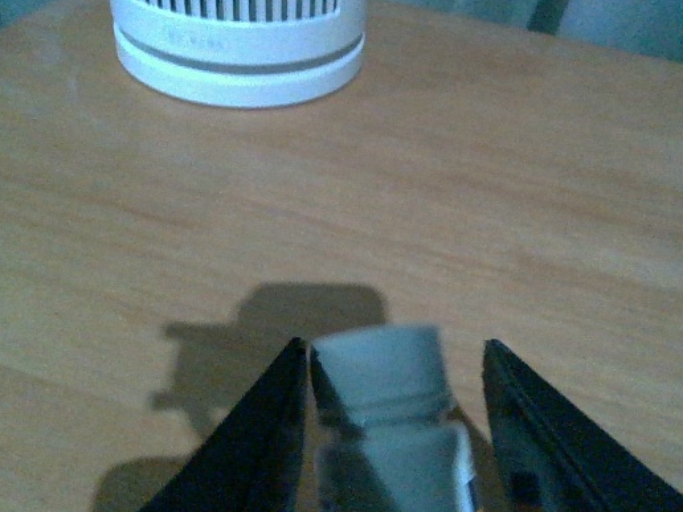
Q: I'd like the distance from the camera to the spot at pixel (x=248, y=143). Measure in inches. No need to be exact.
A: 10 in.
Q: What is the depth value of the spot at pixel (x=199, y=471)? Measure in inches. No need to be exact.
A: 3 in.
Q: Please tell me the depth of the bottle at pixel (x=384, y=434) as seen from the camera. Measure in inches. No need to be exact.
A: 3 in.
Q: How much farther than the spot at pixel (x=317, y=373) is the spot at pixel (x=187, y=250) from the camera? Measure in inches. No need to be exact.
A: 4 in.
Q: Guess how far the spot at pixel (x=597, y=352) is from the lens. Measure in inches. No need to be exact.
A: 7 in.
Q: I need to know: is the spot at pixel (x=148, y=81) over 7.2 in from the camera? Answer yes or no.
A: Yes.
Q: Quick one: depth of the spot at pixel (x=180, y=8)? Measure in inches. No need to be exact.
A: 10 in.
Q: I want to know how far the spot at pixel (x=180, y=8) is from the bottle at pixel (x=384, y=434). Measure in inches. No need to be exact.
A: 9 in.
